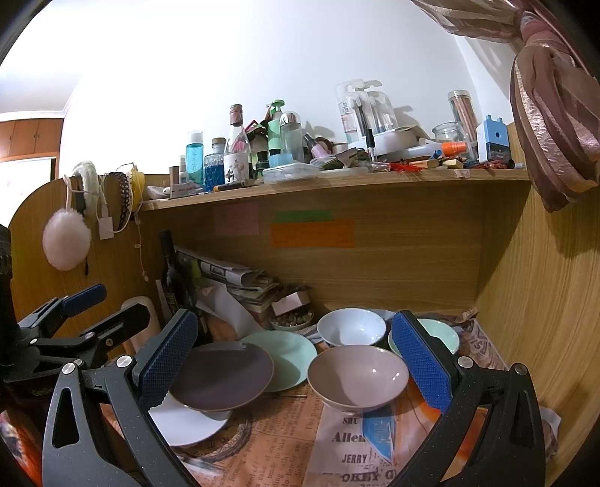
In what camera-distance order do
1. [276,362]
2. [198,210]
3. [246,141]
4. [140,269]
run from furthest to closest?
1. [198,210]
2. [140,269]
3. [276,362]
4. [246,141]

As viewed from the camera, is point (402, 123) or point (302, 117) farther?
point (302, 117)

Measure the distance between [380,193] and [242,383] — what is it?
45.5 centimetres

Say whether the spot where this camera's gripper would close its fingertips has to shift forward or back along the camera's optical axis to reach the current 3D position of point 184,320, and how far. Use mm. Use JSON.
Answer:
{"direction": "back", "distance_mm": 37}

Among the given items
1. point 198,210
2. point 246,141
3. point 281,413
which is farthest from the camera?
point 198,210

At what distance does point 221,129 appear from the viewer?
56.7 centimetres

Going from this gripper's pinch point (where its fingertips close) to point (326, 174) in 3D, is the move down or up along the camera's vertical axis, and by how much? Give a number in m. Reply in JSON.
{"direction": "up", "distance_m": 0.134}

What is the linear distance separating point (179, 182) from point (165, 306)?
0.987 feet

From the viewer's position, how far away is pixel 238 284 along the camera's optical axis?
1.626 ft

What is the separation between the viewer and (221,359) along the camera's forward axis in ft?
1.296

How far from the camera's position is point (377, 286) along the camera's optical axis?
1.677ft

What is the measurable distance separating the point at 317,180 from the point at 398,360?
0.304 meters

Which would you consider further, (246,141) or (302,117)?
(302,117)

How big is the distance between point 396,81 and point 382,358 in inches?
23.05

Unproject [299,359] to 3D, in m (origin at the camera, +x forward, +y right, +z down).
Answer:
(0.421, 0.012, 0.220)

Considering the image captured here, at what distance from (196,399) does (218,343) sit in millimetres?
151

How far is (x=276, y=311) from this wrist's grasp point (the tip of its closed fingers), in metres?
0.411

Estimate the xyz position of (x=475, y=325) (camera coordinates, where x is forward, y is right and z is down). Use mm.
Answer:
(386, 419, 176)

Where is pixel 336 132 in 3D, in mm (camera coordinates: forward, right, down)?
(478, 99, -266)

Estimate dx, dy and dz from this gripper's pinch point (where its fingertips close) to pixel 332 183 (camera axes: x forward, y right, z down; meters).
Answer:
(0.162, 0.050, -0.121)

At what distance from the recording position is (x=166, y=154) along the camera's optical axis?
652 millimetres

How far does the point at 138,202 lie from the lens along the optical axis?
41.9cm

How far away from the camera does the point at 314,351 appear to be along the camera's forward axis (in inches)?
16.77

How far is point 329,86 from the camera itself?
453mm

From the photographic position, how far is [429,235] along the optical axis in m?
0.442

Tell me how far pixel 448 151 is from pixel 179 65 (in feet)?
2.889

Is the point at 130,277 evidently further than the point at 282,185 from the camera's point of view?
Yes
